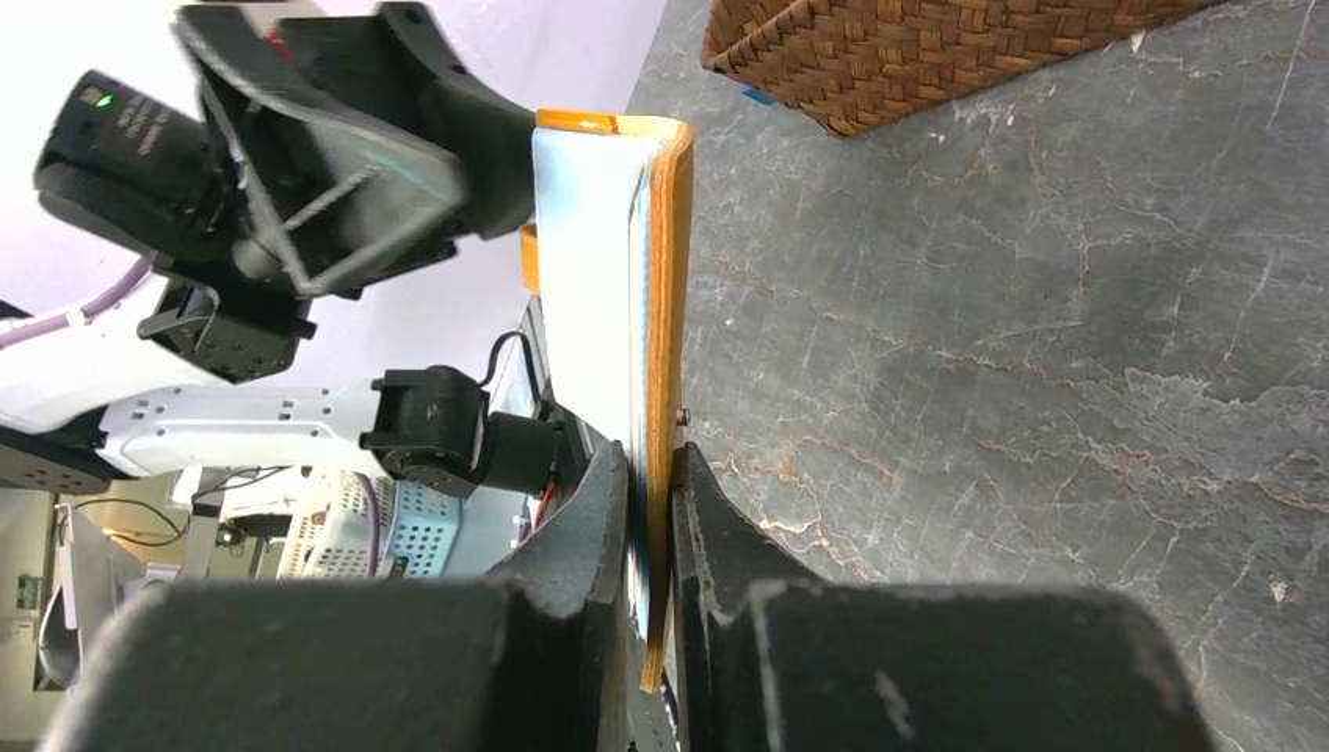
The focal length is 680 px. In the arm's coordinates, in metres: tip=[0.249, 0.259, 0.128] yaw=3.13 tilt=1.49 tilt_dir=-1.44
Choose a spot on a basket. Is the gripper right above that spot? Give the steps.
Basket: pixel (856, 61)
Going straight down, the gripper lands at: (1008, 535)
Offset right in the picture ≈ 0.016 m (as if seen from straight overhead; perspective puts the point's pixel left of the landing spot)
Offset up in the picture ≈ 0.172 m
Picture right, in the arm's axes = (cos(yaw), sin(yaw)) = (cos(3.13), sin(3.13)) = (-1.000, 0.012)
Picture up, in the arm's axes = (-sin(yaw), cos(yaw)) = (-0.012, -1.000)
Move = offset right * picture right + offset up * picture up = 0.016 * (-1.000, 0.012) + 0.172 * (-0.012, -1.000) = (-0.018, -0.172) m
Goal = tip + move = (0.249, 0.259) + (-0.018, -0.172) = (0.231, 0.087) m
Distance to move = sqrt((-0.018)^2 + (-0.172)^2) = 0.173 m
Lined up (within 0.02 m)? 0.173 >= 0.02, so no
